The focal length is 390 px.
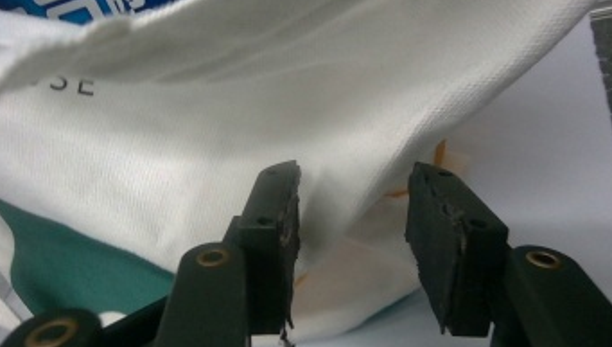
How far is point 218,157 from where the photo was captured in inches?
5.72

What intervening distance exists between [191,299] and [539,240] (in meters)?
0.176

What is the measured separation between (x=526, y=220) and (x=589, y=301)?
0.474ft

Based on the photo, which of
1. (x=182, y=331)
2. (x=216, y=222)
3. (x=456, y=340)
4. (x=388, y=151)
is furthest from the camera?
(x=456, y=340)

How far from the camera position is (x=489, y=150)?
0.718ft

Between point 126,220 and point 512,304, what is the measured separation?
0.141m

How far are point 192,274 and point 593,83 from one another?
0.240 metres

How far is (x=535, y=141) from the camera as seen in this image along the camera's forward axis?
0.208 metres

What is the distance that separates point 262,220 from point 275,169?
0.026 meters

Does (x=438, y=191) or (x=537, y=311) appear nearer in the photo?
(x=537, y=311)

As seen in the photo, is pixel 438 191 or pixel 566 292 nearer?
pixel 566 292

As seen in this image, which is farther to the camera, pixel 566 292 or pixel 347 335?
pixel 347 335

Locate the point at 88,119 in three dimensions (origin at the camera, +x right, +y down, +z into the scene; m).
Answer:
(-0.082, -0.020, 0.149)

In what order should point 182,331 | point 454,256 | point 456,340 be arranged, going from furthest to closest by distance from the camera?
point 456,340, point 454,256, point 182,331

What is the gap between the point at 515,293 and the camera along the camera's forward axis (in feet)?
0.214

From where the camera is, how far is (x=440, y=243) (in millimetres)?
82

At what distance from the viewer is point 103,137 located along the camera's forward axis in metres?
0.151

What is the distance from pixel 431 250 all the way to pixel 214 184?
8.6 centimetres

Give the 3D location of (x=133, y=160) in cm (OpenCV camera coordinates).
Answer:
(-6.6, -0.5, 15.0)

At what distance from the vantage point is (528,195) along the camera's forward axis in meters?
0.194

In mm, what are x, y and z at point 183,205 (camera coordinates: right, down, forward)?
(-46, 12, 148)

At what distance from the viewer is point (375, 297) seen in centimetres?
18.3

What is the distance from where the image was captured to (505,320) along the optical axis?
0.069 meters
